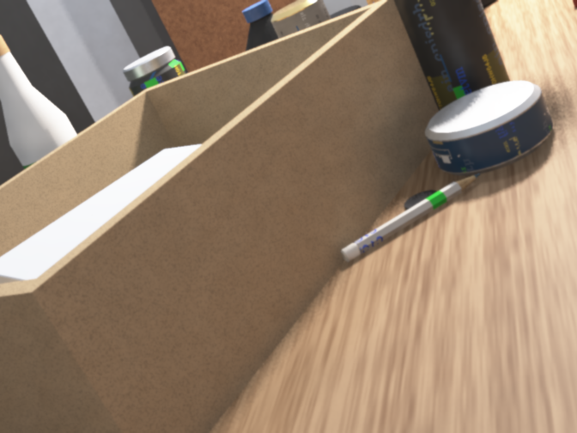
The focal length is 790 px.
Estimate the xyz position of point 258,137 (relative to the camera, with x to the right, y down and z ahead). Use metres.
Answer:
(-0.018, -0.048, 0.476)

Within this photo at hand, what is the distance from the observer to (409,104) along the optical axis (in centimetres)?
62.3

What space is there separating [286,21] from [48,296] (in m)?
0.46

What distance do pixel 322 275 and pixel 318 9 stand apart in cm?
32.8

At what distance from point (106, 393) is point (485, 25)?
17.07 inches

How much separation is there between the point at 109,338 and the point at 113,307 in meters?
0.01

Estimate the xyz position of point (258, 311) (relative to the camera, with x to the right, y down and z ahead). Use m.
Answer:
(-0.017, 0.055, 0.454)

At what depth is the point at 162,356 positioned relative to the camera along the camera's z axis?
395mm

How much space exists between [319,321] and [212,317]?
7.2 cm

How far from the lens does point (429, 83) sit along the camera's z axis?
0.66 meters

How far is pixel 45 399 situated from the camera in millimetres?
392

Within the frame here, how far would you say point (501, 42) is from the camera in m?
0.83

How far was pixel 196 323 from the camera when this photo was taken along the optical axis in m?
0.41

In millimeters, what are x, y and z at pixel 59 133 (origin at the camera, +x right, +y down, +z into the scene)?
(-217, -79, 742)

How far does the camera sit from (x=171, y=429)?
39.3 centimetres

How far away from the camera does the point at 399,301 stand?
0.45 meters

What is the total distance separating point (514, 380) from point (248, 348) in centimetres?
15.6

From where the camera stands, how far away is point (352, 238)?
0.54 m
